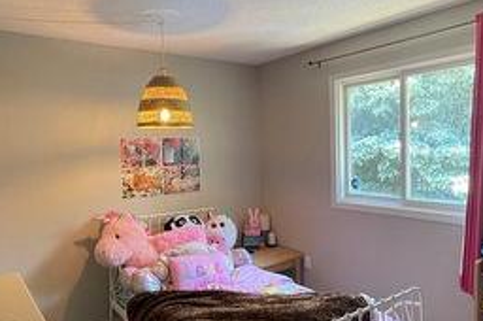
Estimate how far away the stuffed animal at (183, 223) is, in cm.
353.9
